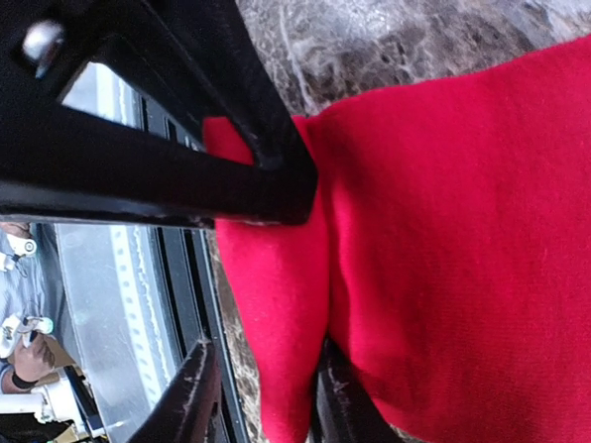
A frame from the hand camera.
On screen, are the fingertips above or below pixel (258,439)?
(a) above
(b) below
a
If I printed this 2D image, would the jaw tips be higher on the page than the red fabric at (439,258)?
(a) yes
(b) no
b
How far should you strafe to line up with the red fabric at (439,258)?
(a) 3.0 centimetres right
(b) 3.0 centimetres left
a
